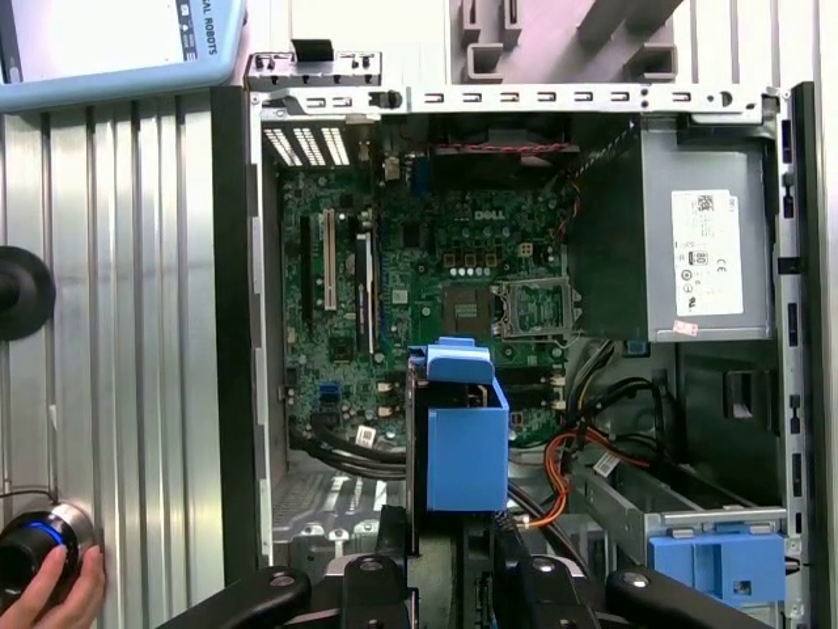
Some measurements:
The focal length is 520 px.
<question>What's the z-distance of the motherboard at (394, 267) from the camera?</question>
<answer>45.3 centimetres</answer>
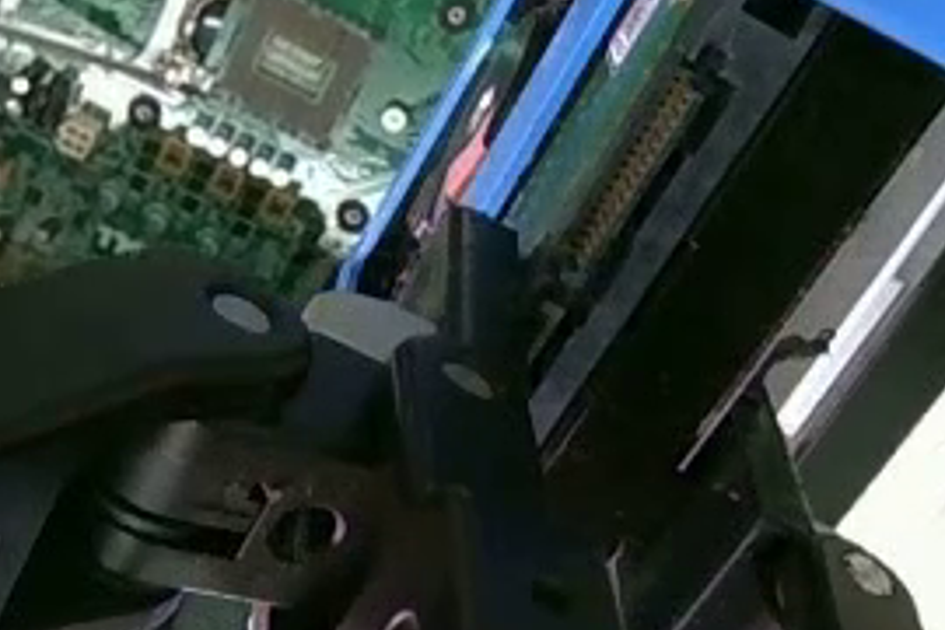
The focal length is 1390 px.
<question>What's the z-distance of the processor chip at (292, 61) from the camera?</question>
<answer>43.3 centimetres</answer>
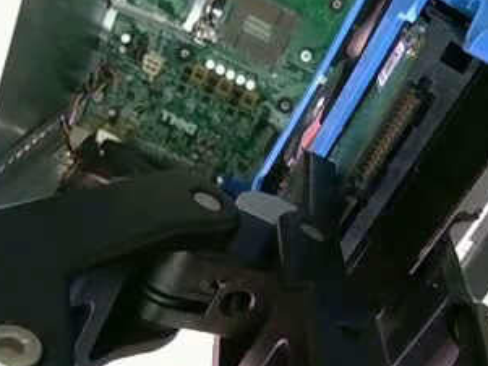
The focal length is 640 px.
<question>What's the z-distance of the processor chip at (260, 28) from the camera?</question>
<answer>41.5 centimetres</answer>
